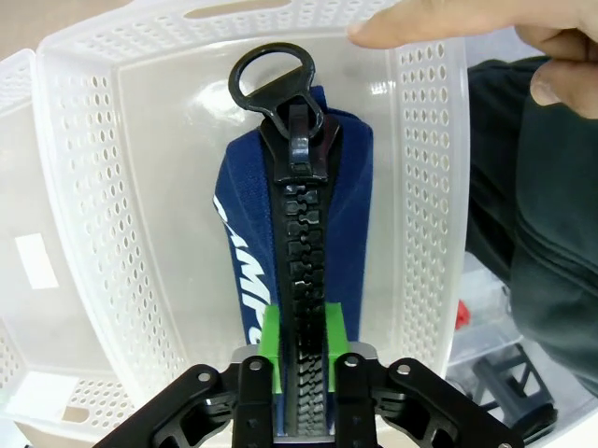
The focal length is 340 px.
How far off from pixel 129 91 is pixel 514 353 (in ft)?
6.066

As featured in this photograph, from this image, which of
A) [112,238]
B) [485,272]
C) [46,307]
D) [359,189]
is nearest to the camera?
[359,189]

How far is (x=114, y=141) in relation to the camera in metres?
0.197

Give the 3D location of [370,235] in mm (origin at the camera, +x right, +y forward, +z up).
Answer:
(51, 240, -5)

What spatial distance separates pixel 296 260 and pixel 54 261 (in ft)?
0.765

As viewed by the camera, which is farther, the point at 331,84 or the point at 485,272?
the point at 485,272

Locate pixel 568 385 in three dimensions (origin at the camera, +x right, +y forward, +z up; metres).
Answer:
(1.433, 1.252, -0.832)

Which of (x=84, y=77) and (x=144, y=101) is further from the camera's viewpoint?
(x=144, y=101)

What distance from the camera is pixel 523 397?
3.890 feet

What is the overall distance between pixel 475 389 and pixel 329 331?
5.754 feet

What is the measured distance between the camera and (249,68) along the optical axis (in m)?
0.197

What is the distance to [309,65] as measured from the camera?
12.7 cm

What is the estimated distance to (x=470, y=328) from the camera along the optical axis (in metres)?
1.379

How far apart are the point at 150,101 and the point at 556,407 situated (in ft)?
5.813

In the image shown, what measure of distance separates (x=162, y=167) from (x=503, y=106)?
0.345 meters

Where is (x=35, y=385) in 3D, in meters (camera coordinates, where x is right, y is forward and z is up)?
(-0.283, 0.253, -0.168)

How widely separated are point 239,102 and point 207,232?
4.78 inches

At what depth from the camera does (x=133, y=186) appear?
216 mm

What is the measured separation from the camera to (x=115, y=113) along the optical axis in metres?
0.195

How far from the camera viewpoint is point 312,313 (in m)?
0.127

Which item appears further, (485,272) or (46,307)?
(485,272)

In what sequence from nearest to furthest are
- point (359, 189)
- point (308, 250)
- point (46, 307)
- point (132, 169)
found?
point (308, 250) < point (359, 189) < point (132, 169) < point (46, 307)

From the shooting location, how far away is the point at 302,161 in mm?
117
